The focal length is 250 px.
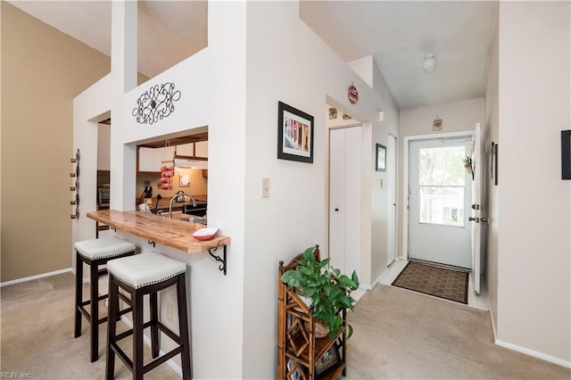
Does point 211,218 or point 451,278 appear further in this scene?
point 451,278

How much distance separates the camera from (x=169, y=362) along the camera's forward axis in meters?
1.82

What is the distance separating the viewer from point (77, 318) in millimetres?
2135

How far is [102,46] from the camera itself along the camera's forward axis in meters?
3.74

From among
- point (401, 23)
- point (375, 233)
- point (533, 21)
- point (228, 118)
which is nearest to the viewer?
point (228, 118)

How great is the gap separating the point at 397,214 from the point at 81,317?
14.2ft

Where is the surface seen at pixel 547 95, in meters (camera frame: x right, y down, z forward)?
(1.87, -0.68, 1.81)

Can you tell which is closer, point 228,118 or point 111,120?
point 228,118

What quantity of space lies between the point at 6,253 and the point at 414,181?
5897mm

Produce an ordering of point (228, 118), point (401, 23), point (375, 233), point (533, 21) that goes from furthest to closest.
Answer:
point (375, 233) > point (401, 23) > point (533, 21) > point (228, 118)

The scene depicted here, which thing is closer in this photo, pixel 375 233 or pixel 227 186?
pixel 227 186

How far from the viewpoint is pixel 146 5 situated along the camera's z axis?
2746 mm

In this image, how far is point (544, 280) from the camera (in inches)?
72.8

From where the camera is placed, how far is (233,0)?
4.71ft

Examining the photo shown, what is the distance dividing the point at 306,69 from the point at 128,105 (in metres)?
1.70

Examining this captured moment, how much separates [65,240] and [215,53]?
380 cm

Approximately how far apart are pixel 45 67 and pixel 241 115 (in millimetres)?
3793

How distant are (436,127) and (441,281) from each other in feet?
7.68

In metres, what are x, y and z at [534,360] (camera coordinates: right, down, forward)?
(1.83, 1.25, 1.86)

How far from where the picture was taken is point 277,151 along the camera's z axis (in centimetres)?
158

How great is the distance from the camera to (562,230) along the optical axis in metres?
1.79

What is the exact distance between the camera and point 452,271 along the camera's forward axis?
381 centimetres

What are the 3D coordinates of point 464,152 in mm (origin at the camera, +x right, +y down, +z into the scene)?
(2790, -577, 3955)
